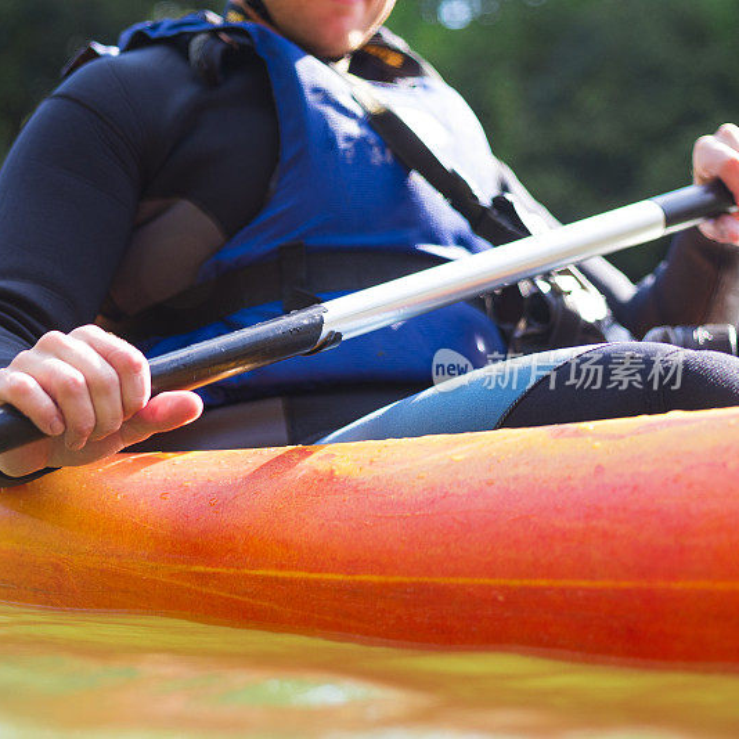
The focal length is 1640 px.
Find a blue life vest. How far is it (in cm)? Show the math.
Location: (349, 213)
Opposite edges: (291, 42), (388, 379)
Span in pixels = √((388 - 291)² + (379 - 42)²) = 351 px
True span ≈ 30.6 cm
Depth = focal length · true span / span in pixels = 1640 · 30.6 / 351 = 143.0 cm
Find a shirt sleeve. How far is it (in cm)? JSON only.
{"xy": [38, 247], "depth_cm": 135.4}
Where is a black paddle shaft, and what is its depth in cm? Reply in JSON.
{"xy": [18, 431], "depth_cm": 113.3}
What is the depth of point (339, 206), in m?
1.411
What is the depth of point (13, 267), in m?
1.347
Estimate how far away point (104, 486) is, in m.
1.308
